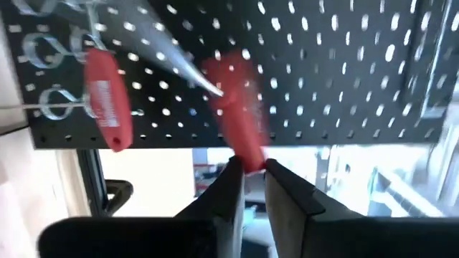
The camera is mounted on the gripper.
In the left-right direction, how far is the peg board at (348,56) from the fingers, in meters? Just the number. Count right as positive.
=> +0.090
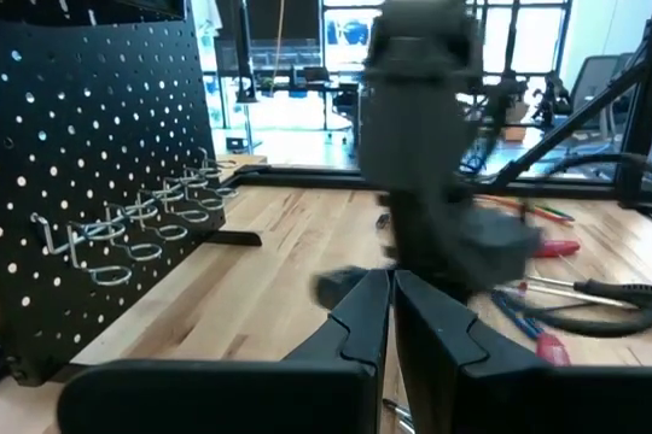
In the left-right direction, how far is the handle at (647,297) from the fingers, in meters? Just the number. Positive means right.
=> +0.293
